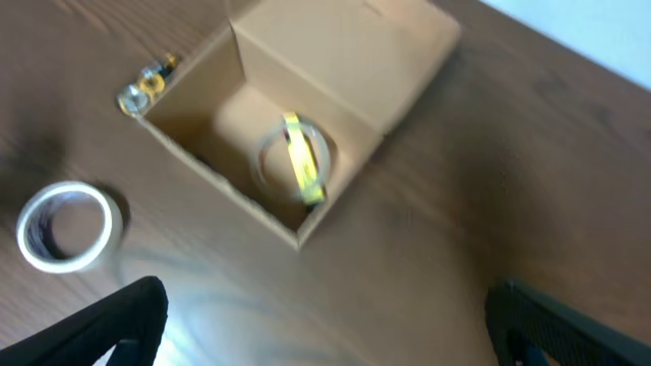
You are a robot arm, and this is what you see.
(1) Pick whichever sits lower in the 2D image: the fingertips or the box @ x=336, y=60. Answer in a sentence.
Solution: The fingertips are lower in the 2D image.
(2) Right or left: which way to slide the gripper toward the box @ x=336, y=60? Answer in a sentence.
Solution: To grasp the box @ x=336, y=60, the jaws have to slide right.
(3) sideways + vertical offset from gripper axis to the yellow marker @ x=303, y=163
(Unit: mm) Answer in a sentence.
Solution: The in-plane displacement from the gripper axis to the yellow marker @ x=303, y=163 amounts to 25 mm to the left and 72 mm down.
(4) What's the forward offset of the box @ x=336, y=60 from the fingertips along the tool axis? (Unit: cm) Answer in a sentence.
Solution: The gripper's remaining advance to be level with the box @ x=336, y=60 is 29.2 cm.
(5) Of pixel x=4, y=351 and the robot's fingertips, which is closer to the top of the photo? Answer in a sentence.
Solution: The robot's fingertips are nearer the top of the photo than pixel x=4, y=351.
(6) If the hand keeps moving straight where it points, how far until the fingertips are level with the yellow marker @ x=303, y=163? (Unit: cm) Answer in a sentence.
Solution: Counting only the direction the gripper points, the yellow marker @ x=303, y=163 is ahead of the jaw tips by 29.6 cm.
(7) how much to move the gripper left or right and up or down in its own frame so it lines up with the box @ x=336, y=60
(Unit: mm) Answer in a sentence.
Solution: Aligning the claw with the box @ x=336, y=60 in the gripper's frame takes 12 mm to the right and 44 mm up.
